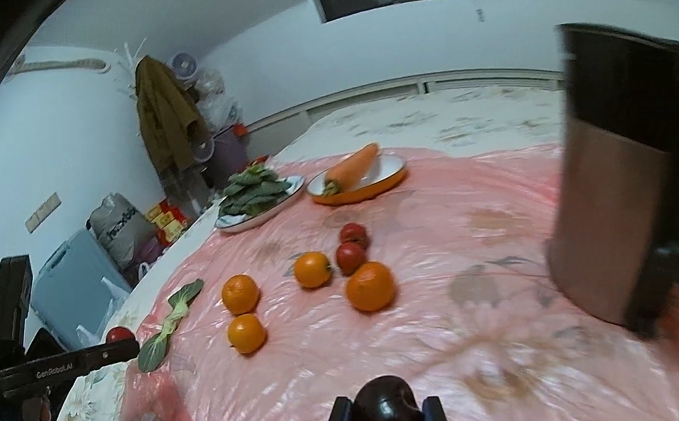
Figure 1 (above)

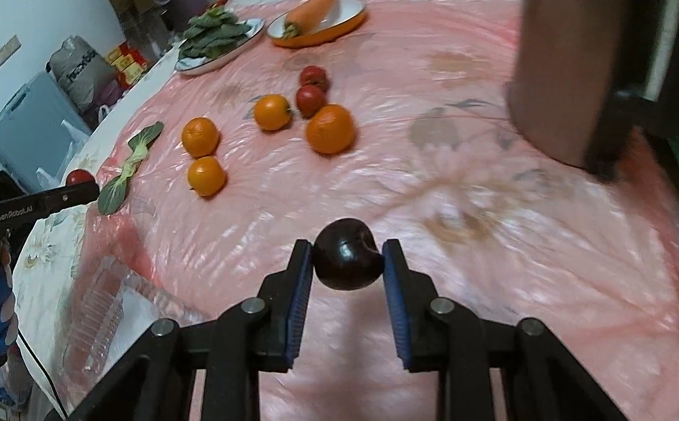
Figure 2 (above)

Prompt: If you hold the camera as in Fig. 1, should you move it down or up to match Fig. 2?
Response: Down.

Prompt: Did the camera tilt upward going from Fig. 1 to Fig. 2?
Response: No.

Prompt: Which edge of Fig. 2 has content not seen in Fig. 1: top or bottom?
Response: Bottom.

